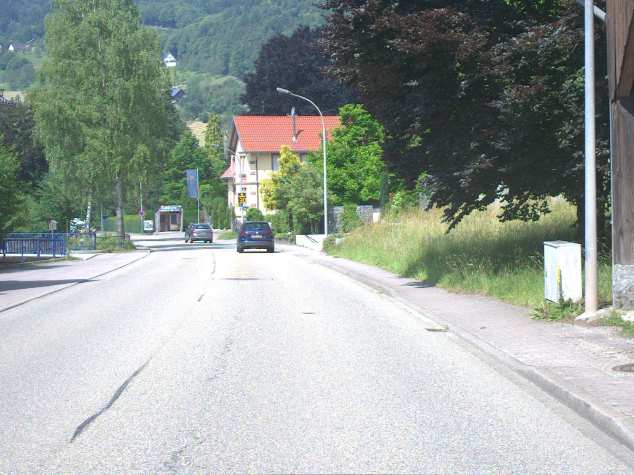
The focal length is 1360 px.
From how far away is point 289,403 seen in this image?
36.1ft

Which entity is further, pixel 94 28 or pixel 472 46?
pixel 94 28

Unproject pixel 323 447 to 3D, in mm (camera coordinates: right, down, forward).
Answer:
(45, 1376, 8928)

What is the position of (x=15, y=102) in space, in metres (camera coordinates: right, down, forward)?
(-7.48, -3.33, 33.74)

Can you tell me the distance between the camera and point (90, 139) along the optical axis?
250 ft

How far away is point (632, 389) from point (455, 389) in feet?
5.47

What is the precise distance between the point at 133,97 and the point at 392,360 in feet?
205

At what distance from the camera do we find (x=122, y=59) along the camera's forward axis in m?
75.1

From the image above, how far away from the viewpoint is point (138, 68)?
75.2 metres

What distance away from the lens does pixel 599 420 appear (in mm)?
9981

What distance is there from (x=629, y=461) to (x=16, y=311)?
55.1 feet

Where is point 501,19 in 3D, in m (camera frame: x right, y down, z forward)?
(3.26, -3.84, 24.03)

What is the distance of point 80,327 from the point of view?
62.7 ft

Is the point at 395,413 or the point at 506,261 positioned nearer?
the point at 395,413

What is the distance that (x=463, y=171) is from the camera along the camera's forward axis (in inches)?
960

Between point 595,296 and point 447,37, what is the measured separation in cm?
637

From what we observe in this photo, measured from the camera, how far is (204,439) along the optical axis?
9208 mm

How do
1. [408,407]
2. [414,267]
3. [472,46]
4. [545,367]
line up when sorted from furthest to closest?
[414,267]
[472,46]
[545,367]
[408,407]

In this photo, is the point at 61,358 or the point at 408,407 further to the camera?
the point at 61,358

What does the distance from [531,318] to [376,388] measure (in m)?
7.43

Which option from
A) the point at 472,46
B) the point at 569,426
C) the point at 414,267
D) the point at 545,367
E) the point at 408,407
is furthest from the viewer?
the point at 414,267

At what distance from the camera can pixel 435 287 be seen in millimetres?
26737

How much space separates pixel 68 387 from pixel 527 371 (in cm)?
440
